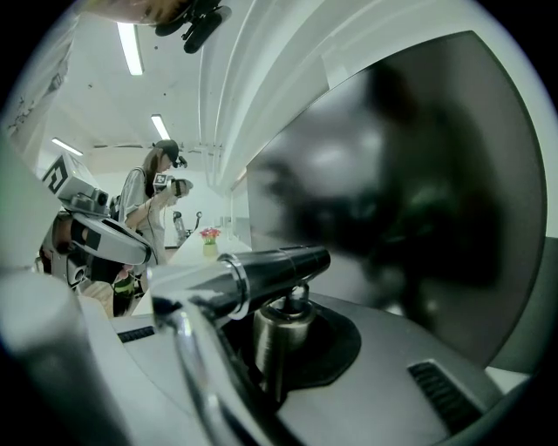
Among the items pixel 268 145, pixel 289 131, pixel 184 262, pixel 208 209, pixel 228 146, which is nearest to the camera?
pixel 289 131

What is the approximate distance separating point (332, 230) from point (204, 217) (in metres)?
3.713

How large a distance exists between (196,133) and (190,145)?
0.630 metres

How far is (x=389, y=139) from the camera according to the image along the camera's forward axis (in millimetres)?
96

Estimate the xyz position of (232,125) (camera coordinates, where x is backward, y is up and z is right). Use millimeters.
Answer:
(-1481, 1299, -640)

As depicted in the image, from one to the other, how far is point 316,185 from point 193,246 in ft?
3.831

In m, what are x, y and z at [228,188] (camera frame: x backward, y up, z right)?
(-3.366, 0.891, -1.379)

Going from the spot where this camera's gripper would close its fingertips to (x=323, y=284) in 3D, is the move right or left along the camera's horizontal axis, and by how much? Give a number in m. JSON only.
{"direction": "right", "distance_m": 0.076}

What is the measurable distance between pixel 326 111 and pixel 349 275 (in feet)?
0.765

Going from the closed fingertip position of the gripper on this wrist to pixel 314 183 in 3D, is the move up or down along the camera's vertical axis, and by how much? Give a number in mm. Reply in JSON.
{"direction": "up", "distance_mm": 112}

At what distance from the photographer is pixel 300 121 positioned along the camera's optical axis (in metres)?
0.202

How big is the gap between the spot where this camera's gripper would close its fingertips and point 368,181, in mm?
142

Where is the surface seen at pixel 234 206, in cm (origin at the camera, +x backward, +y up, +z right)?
(-289.9, 33.5, -102.5)

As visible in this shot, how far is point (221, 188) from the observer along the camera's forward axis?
3.433 m

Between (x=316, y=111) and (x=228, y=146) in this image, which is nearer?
(x=316, y=111)

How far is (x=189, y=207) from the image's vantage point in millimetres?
3137

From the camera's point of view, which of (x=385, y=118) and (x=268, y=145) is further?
(x=268, y=145)

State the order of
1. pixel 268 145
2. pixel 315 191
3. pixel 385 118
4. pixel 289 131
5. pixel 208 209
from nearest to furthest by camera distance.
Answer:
pixel 385 118, pixel 315 191, pixel 289 131, pixel 268 145, pixel 208 209

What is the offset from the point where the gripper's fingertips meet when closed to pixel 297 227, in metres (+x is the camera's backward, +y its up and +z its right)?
(-0.133, 0.042, 0.040)

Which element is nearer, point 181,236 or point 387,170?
point 387,170

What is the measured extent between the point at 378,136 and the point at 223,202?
3732 millimetres

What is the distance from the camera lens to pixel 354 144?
0.130m

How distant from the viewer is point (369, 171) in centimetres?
12.2

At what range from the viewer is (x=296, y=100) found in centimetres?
68.1

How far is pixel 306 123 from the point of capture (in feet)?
0.623

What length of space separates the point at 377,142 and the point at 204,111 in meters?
1.472

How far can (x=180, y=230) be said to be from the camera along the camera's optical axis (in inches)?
93.78
